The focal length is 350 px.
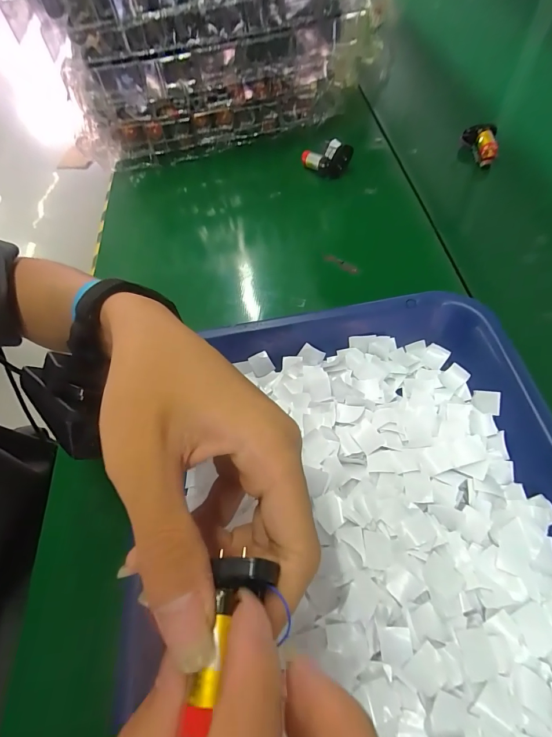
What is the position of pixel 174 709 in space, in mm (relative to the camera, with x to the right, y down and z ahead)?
(-28, 95, 98)

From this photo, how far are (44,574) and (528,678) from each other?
0.894 feet

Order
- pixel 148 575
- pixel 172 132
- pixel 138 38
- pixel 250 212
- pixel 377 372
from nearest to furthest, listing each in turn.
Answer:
pixel 148 575, pixel 377 372, pixel 138 38, pixel 172 132, pixel 250 212

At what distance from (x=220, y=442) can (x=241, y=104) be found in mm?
423

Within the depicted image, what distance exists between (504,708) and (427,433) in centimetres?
13.1

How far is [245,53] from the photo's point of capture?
36.2 centimetres

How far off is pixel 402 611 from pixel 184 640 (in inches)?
5.13

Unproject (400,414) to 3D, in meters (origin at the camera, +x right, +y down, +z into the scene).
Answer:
(0.082, 0.030, 0.232)

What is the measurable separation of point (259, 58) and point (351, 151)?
0.136 metres

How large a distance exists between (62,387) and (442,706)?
9.29 inches

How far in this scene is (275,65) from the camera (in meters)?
0.373

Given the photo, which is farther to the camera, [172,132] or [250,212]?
[250,212]

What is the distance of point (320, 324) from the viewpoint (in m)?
0.261

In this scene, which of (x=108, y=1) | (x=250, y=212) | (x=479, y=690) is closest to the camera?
(x=479, y=690)

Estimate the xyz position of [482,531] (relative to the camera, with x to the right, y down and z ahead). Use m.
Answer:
(0.112, 0.089, 0.192)

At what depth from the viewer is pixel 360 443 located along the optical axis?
0.740ft

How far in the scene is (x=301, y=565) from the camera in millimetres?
118

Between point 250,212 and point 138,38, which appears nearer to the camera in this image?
point 138,38

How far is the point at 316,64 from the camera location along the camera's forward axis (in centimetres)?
37.1

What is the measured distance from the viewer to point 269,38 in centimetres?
35.4

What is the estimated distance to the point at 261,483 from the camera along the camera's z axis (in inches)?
4.80

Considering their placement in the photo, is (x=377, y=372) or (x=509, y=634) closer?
(x=509, y=634)

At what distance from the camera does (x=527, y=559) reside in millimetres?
187
